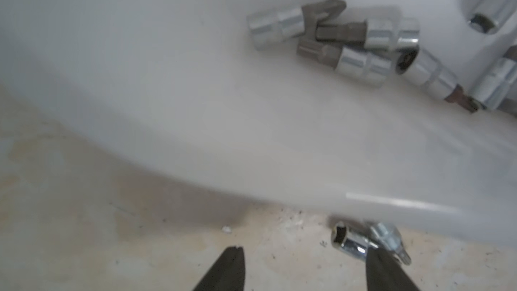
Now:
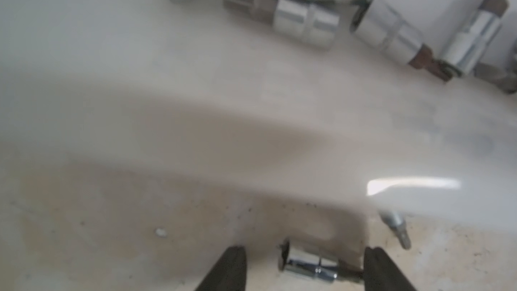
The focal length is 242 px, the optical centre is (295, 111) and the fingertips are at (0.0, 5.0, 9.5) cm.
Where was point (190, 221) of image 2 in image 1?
[251, 220]
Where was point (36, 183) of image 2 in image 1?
[130, 187]
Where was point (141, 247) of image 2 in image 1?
[209, 241]
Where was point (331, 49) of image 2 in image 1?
[381, 87]
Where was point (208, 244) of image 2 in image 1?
[265, 239]
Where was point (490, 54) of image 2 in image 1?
[511, 92]
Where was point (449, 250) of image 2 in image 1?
[465, 250]
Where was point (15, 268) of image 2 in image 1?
[107, 255]
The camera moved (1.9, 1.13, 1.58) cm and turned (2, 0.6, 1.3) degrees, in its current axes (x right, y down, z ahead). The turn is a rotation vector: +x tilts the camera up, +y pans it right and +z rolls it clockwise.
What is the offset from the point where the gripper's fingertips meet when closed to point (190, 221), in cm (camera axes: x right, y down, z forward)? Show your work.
Match in image 1: (251, 220)
Lens distortion: small
Without the rotation = (251, 220) rotated by (-2, -0.6, -1.3) degrees = (250, 232)
Disparity in x = 250 - 190 = 60 px
Pixels from centre = 250 - 295 = -45 px
Depth = (focal length * move right - pixels from centre * move ahead) / disparity = (242 * 1.9 - (-45) * 1.58) / 60 = (459.8 - (-71.1)) / 60 = 530.9 / 60 = 8.8 cm
Right of the camera ≈ -3.9 cm
Down from the camera ≈ 3.8 cm
Offset = (right, down, depth) - fingertips = (-3.9, 3.8, 8.8) - (0.0, 5.0, 9.5) = (-3.9, -1.2, -0.7) cm
Between the fingers? maybe
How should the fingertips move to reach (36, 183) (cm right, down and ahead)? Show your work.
Match in image 1: (130, 187)
Lens distortion: small
Without the rotation = (130, 187) rotated by (-2, -0.6, -1.3) degrees = (126, 201)
Disparity in x = 126 - 36 = 90 px
Pixels from centre = 126 - 295 = -169 px
Depth = (focal length * move right - pixels from centre * move ahead) / disparity = (242 * 1.9 - (-169) * 1.58) / 90 = (459.8 - (-267.02)) / 90 = 726.82 / 90 = 8.1 cm
Right of the camera ≈ -8.7 cm
Down from the camera ≈ 2.2 cm
Offset = (right, down, depth) - fingertips = (-8.7, 2.2, 8.1) - (0.0, 5.0, 9.5) = (-8.7, -2.8, -1.4) cm
Between the fingers? no
